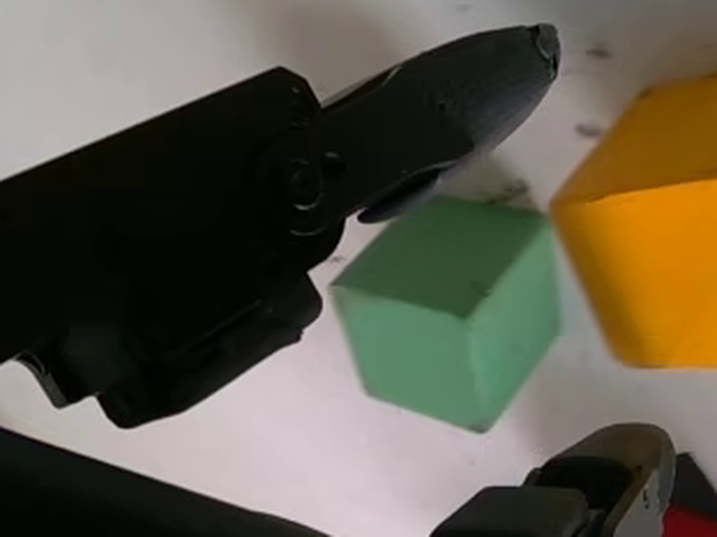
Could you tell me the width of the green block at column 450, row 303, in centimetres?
6.7 cm
